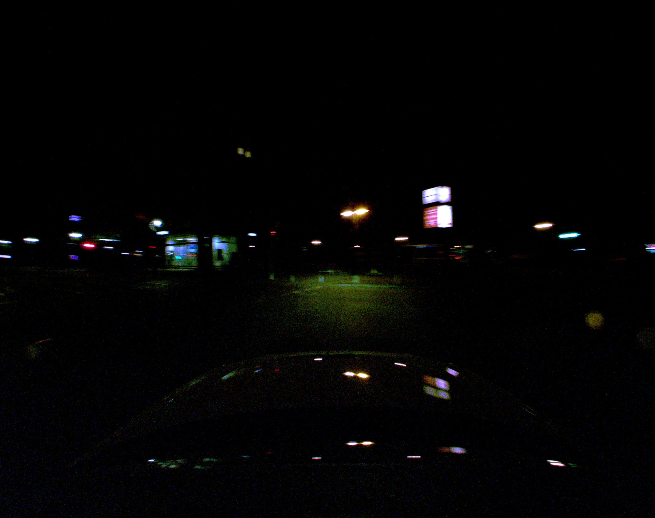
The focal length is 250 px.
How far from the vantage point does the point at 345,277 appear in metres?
14.5

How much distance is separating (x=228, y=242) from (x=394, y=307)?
77.2ft

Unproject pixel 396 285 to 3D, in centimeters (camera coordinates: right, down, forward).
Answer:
(279, 121, 1063)

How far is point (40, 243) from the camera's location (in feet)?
182

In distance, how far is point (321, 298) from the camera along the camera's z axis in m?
8.31

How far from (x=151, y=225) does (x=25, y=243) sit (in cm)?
5637

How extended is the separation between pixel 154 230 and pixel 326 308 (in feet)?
89.3

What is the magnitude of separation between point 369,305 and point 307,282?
18.9ft

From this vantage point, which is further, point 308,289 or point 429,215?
point 429,215

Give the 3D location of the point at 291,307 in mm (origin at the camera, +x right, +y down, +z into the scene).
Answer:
(-1141, 1402, 6912)

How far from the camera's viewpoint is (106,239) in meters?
32.2

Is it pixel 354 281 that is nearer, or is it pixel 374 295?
pixel 374 295

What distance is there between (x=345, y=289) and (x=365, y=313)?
3.85 m

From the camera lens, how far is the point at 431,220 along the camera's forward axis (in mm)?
14262

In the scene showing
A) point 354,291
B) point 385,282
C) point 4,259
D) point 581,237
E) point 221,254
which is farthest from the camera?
point 4,259

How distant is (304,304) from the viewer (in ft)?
24.3

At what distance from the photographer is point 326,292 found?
9.53 m

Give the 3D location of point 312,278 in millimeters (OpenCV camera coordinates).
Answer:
(-1141, 1170, 14017)

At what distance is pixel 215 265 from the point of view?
24.9 m

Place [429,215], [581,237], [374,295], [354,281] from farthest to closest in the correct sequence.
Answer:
[581,237] > [429,215] > [354,281] > [374,295]

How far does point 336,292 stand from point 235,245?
67.6 feet

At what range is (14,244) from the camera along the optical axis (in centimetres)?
5157

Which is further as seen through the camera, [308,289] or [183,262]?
[183,262]
